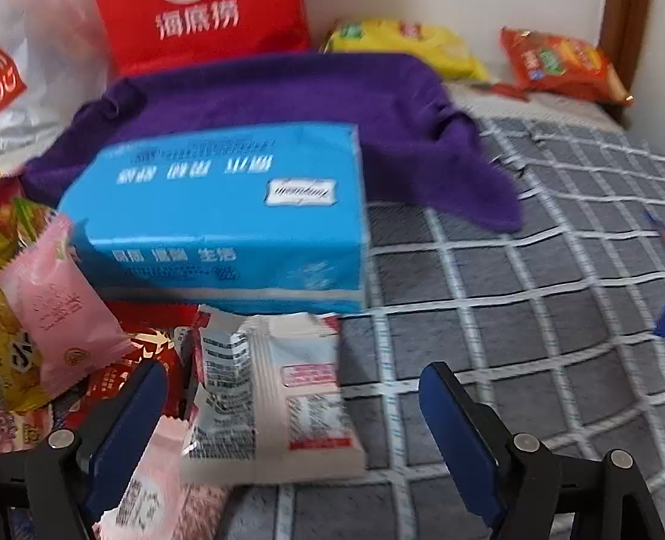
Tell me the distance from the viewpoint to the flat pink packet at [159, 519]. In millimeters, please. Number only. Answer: 94
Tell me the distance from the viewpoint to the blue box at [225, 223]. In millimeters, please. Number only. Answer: 137
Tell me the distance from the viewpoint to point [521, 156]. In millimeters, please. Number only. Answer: 252
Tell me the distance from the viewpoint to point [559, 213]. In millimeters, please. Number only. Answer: 211
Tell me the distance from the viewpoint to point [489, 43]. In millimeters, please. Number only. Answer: 421
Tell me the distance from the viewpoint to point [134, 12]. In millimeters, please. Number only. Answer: 289
